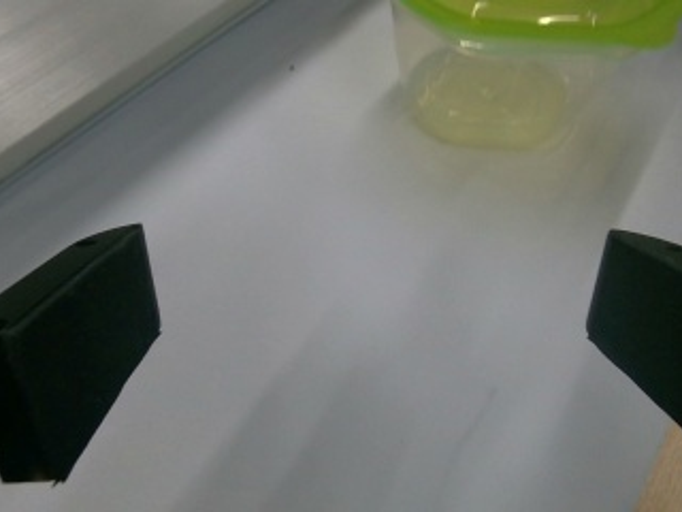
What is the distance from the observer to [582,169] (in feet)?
0.602

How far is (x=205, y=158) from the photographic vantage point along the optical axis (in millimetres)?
191

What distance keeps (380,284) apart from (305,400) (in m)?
0.046

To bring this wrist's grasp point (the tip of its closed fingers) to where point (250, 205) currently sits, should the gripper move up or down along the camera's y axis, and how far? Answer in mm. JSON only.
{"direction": "up", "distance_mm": 21}

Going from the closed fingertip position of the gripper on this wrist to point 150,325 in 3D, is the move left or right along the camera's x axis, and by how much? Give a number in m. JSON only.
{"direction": "left", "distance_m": 0.049}

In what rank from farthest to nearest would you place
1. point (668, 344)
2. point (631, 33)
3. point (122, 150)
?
point (122, 150) → point (631, 33) → point (668, 344)

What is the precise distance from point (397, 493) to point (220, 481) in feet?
0.161

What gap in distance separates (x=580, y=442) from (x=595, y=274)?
5.8 centimetres

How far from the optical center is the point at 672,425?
13.3 cm

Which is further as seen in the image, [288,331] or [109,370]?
[288,331]

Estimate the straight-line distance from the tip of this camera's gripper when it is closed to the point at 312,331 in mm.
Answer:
49

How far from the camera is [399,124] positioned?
0.199m

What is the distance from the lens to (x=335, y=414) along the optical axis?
137 mm

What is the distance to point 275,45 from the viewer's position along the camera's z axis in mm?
229

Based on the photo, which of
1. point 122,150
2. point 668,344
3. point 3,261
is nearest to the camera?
point 668,344

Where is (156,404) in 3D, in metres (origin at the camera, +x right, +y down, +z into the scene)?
(-0.056, 0.045, 0.140)

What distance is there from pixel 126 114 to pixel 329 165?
0.317ft

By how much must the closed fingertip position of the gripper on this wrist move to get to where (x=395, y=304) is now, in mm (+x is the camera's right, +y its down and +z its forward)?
(8, 14, 44)

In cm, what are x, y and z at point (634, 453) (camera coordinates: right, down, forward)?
(8.3, 5.6, 12.9)

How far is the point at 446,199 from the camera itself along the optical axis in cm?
17.8

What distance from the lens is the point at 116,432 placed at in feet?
0.446

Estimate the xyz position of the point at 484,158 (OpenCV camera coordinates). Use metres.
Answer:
(0.059, -0.039, 0.188)

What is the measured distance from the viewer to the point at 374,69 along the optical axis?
0.218 m

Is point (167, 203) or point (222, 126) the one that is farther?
point (222, 126)

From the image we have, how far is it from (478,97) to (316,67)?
0.077m

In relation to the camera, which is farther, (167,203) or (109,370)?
(167,203)

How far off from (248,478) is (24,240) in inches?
4.86
